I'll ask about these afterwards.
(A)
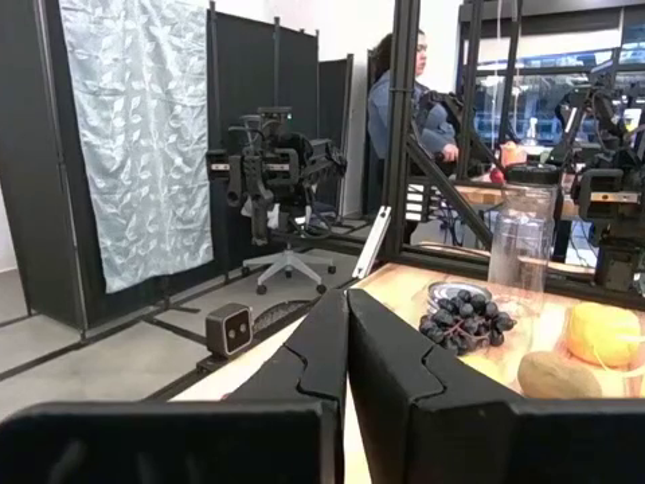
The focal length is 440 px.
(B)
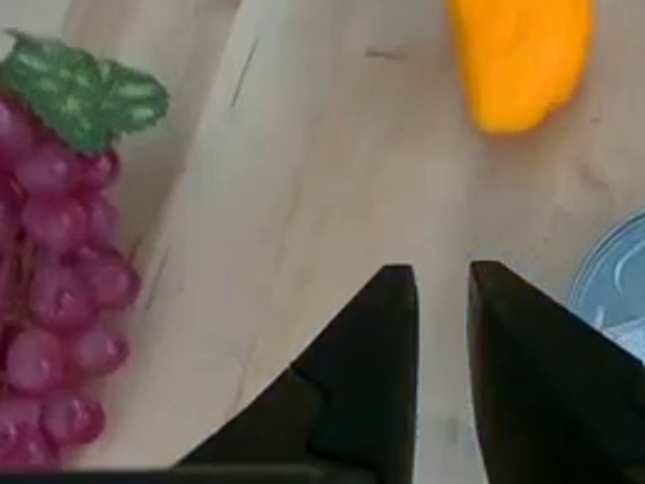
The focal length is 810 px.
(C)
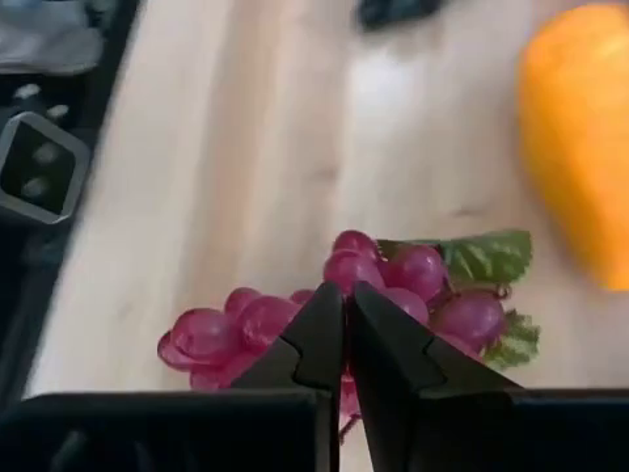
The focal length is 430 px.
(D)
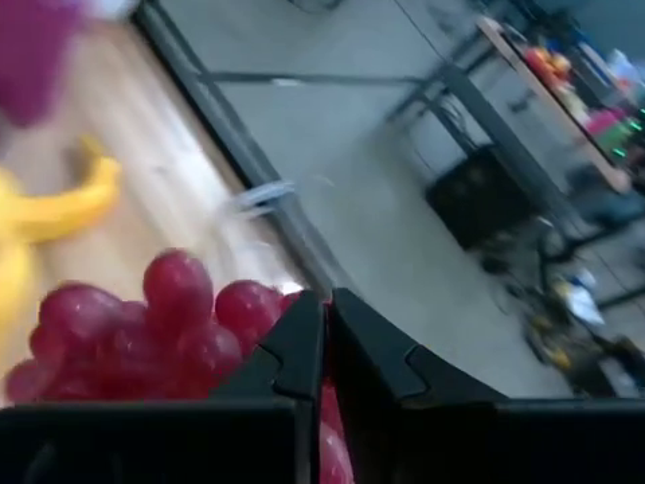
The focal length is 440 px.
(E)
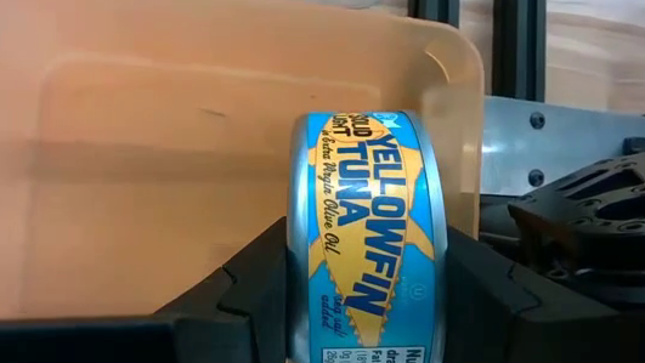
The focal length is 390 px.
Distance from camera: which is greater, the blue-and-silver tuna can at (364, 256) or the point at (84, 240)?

the point at (84, 240)

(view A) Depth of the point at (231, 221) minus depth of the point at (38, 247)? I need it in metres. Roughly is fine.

~0.7 m

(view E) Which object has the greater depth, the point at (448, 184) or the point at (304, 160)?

the point at (448, 184)

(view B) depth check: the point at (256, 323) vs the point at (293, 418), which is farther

the point at (256, 323)

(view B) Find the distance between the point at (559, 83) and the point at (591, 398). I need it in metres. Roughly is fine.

~0.2 m

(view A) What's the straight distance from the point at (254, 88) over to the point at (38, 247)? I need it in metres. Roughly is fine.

~1.5 m

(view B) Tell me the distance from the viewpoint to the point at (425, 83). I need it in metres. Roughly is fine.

~0.3 m

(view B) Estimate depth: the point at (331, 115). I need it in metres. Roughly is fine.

~0.3 m

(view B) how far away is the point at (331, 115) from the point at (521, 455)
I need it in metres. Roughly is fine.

~0.2 m

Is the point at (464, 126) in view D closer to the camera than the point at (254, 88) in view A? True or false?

false

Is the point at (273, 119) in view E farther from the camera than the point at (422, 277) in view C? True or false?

true

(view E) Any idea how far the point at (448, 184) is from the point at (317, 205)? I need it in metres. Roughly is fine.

~0.1 m

